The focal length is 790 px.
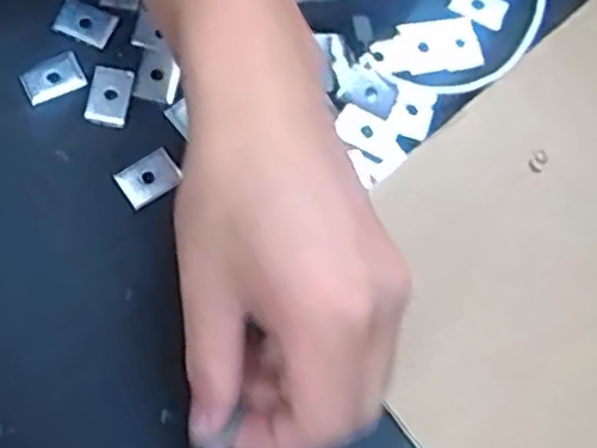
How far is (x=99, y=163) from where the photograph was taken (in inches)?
14.11

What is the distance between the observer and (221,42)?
0.868ft

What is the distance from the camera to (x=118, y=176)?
1.173ft

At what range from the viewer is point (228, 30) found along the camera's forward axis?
265 millimetres

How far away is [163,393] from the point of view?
33.9cm

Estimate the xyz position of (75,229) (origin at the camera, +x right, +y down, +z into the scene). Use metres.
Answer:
(-0.103, 0.003, 0.350)

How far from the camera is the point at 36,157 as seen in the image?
0.352 meters

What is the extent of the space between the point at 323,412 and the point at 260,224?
6.1 cm

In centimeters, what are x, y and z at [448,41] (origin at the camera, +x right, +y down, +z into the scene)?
(7.2, -9.3, 42.3)

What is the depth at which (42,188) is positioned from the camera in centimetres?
35.1

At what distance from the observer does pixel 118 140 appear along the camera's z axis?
0.365m

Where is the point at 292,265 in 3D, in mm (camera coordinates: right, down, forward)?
(-4, 12, 249)

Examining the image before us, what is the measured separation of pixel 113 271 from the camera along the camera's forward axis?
34.8cm
